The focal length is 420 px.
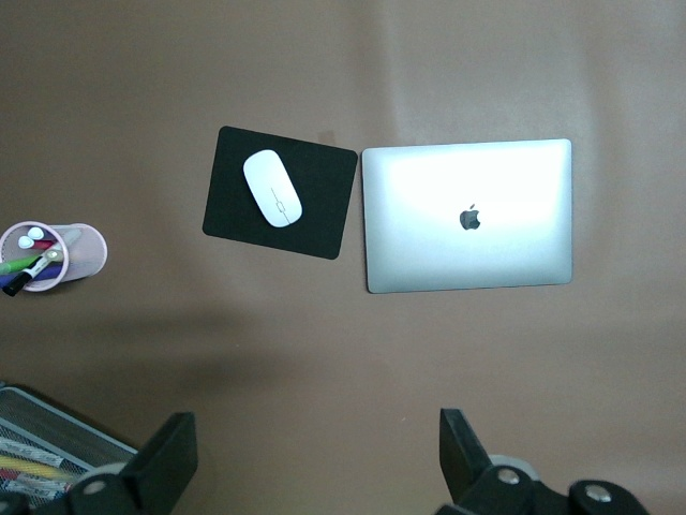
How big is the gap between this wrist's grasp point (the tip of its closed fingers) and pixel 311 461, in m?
0.550

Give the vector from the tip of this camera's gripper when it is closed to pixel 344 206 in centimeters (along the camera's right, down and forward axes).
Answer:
(0.8, -14.4, 44.8)

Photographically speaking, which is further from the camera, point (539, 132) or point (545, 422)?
point (545, 422)

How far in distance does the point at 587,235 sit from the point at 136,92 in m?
0.696

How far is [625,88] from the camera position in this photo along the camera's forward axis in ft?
1.937

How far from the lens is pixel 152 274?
0.627 metres

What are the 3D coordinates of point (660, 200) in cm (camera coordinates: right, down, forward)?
(46.2, -9.1, 60.4)

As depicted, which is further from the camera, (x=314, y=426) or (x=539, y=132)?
(x=314, y=426)

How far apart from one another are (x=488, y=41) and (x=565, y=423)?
1.912 ft

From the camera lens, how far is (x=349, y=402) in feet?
2.103

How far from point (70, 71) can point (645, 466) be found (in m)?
1.055

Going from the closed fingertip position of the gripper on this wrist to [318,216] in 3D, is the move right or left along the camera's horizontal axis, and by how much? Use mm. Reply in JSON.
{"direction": "left", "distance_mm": 30}

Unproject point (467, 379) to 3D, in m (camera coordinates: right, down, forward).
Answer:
(0.186, 0.179, 0.634)

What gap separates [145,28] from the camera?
1.945 feet

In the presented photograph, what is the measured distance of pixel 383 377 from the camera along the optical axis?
636mm

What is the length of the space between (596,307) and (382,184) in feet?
1.222

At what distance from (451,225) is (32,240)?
1.798 feet

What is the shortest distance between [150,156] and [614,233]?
696mm

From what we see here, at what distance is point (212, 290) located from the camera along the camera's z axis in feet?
2.060

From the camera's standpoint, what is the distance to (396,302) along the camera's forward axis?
2.050 ft

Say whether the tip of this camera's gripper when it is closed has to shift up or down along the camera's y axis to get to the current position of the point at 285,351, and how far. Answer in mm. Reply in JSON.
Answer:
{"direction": "down", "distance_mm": 74}

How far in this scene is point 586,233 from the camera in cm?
61.1

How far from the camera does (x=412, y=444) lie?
646 mm

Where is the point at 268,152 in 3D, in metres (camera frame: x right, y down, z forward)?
(-0.112, -0.156, 0.595)

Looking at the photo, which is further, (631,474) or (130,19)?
(631,474)
